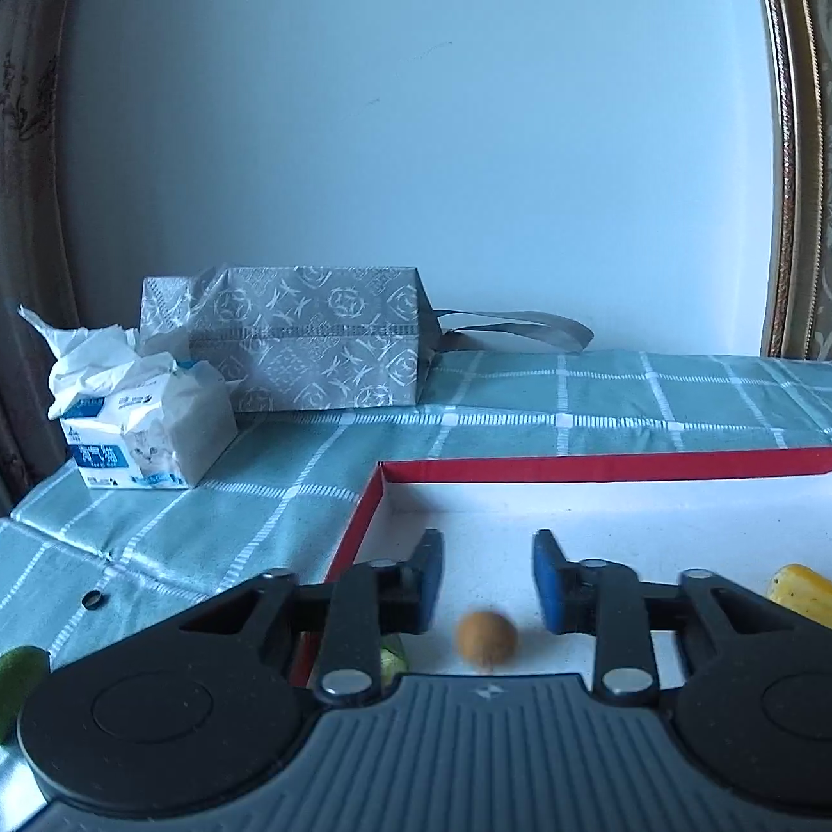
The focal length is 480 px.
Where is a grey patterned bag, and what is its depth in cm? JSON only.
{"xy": [301, 338], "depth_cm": 39.6}
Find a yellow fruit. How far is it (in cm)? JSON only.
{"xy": [813, 598], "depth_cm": 17.0}
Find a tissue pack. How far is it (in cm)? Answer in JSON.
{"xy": [148, 436], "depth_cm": 28.1}
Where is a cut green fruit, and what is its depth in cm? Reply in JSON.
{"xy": [394, 659], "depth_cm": 16.4}
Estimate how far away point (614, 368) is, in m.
0.477
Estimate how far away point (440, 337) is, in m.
0.509
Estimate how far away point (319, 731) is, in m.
0.049
